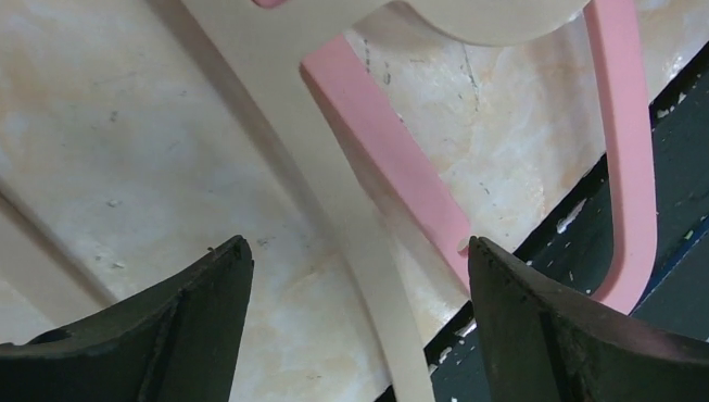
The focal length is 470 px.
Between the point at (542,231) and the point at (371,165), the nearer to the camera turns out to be the point at (371,165).
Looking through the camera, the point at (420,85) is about 17.1 cm away.
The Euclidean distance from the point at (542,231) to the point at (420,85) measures 8.6 cm.
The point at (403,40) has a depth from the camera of 16.5 cm.
